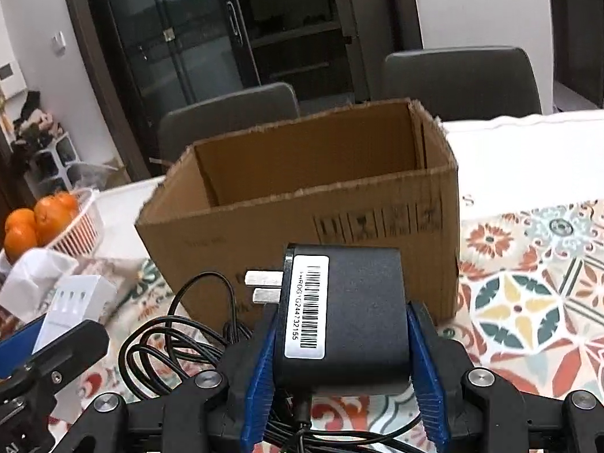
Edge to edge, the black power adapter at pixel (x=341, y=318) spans 4 centimeters.
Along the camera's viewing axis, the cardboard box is 36 centimeters out.
